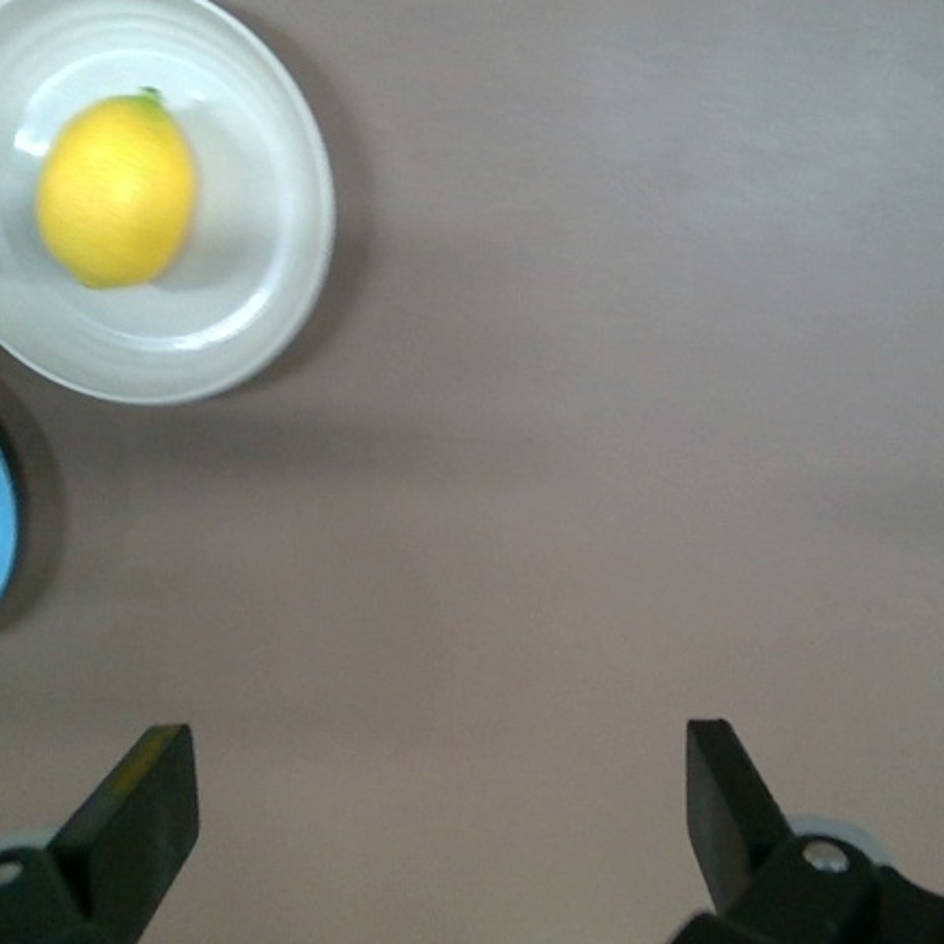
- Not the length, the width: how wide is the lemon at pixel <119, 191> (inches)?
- approx. 2.5 inches
